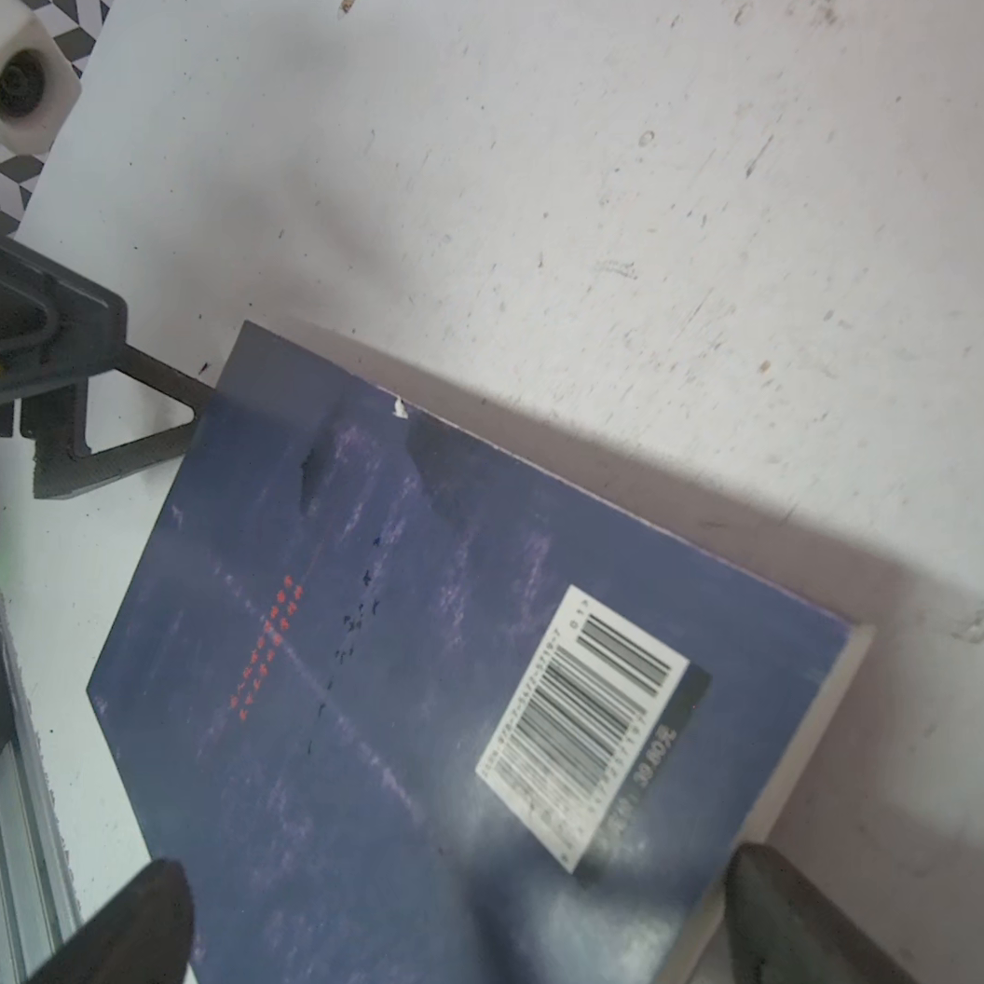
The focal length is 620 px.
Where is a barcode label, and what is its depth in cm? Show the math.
Location: (603, 676)
Opposite edges: (521, 820), (631, 623)
Size in pixels = sqrt((631 - 521)**2 + (820 - 623)**2) = 226 px
Physical size ~ 3.8 cm
Depth = focal length * physical size / size in pixels = 620 * 3.8 / 226 = 10.4 cm
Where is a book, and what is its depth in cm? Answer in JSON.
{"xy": [459, 715], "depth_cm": 12.5}
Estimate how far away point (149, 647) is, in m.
0.210
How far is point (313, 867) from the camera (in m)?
0.142
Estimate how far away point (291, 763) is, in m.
0.153
